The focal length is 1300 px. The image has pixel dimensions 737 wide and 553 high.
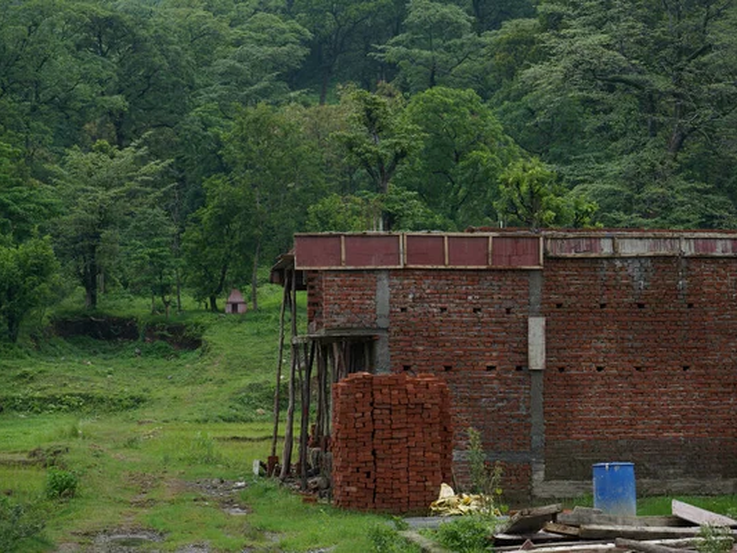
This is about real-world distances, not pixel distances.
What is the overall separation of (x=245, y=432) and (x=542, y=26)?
40.0m

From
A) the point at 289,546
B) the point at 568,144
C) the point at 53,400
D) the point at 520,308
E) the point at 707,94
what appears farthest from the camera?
the point at 568,144

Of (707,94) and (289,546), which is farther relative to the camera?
(707,94)

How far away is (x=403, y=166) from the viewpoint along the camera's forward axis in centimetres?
5406

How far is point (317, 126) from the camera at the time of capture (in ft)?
206

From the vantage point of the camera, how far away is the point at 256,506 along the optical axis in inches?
887

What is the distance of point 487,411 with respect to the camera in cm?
2411

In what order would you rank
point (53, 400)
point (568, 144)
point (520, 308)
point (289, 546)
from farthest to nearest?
1. point (568, 144)
2. point (53, 400)
3. point (520, 308)
4. point (289, 546)

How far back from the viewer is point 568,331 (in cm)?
2455

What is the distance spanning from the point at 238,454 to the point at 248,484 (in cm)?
530

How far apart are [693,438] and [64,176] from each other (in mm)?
37783

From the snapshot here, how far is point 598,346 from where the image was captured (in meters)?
24.6

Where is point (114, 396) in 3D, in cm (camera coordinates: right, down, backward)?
(-789, 371, -4034)

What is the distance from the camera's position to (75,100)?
218 ft

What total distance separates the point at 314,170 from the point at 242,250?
5.18 meters

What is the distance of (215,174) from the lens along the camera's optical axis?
63.7m

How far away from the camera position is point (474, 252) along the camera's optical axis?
24282mm

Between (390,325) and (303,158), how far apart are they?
32.7 m

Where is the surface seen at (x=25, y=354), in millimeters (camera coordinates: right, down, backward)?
(-11906, 2712, -45150)

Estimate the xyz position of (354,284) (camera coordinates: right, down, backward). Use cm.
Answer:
(-25, 14, -2381)

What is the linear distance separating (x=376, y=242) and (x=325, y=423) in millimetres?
4494

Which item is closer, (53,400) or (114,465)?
(114,465)

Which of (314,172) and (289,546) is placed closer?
(289,546)
